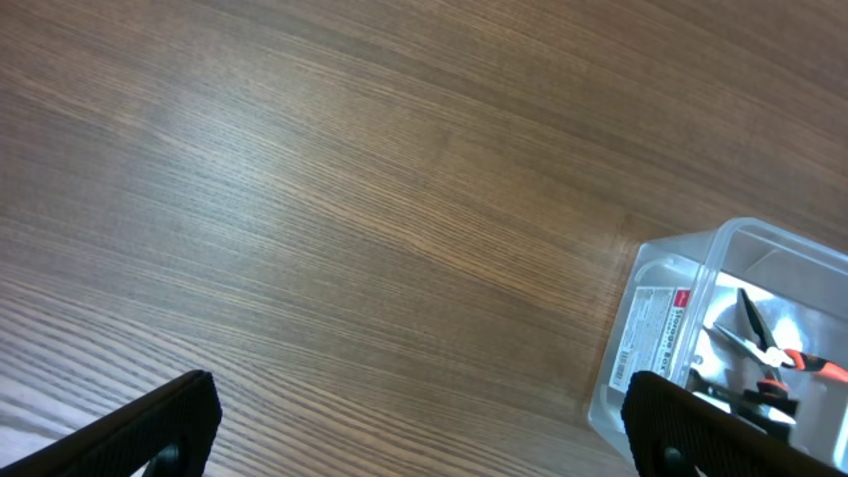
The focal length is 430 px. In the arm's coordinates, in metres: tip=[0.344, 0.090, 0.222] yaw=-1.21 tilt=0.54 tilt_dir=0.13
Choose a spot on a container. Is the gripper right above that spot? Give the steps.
Container: at (693, 266)
Going straight down, the gripper lands at: (380, 303)
Error right in the picture ≈ 0.198 m
Error up in the picture ≈ 0.030 m
Picture right, in the arm's axes = (cos(yaw), sin(yaw)) = (cos(-1.21), sin(-1.21)) = (0.353, -0.936)
Picture up, in the arm's axes = (-sin(yaw), cos(yaw)) = (0.936, 0.353)
Move = error right × picture right + error up × picture up = 0.198 × (0.353, -0.936) + 0.030 × (0.936, 0.353) = (0.098, -0.175) m
Goal = tip + move = (0.344, 0.090) + (0.098, -0.175) = (0.442, -0.085) m
Length of the move = √(0.098² + (-0.175)²) = 0.201 m
Lined up (within 0.02 m)? 0.201 ≥ 0.02, so no
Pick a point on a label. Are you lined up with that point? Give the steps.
Label: at (655, 317)
Going straight down, the gripper lands at: (380, 303)
Error right in the picture ≈ 0.189 m
Error up in the picture ≈ -0.006 m
Picture right, in the arm's axes = (cos(yaw), sin(yaw)) = (cos(-1.21), sin(-1.21)) = (0.353, -0.936)
Picture up, in the arm's axes = (-sin(yaw), cos(yaw)) = (0.936, 0.353)
Move = error right × picture right + error up × picture up = 0.189 × (0.353, -0.936) + (-0.006) × (0.936, 0.353) = (0.061, -0.179) m
Goal = tip + move = (0.344, 0.090) + (0.061, -0.179) = (0.405, -0.089) m
Length of the move = √(0.061² + (-0.179)²) = 0.189 m
Lined up (within 0.02 m)? 0.189 ≥ 0.02, so no
